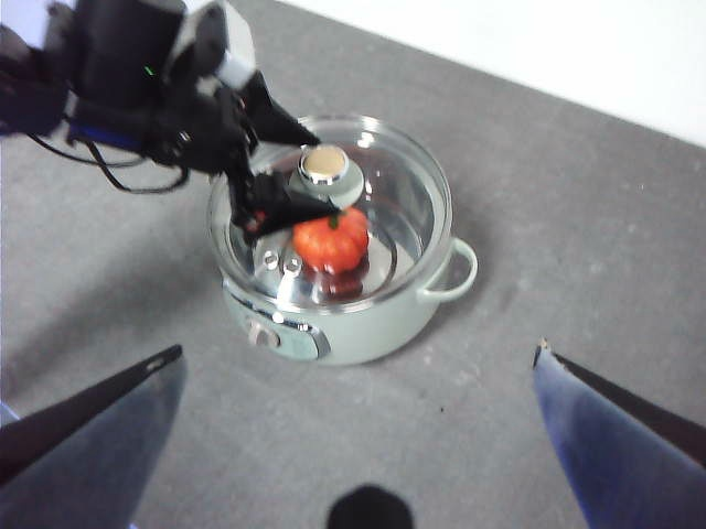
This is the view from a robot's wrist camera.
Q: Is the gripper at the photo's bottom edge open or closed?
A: Open, fingers wide apart.
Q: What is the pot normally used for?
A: It is normally used for cooking food.
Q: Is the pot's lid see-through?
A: Yes, the pot has a see-through lid.
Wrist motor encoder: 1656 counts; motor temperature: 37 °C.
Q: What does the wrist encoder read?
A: The wrist motor encoder reads 1656 counts.
Q: distance camera the point at (254, 192)
A: 0.416 metres.
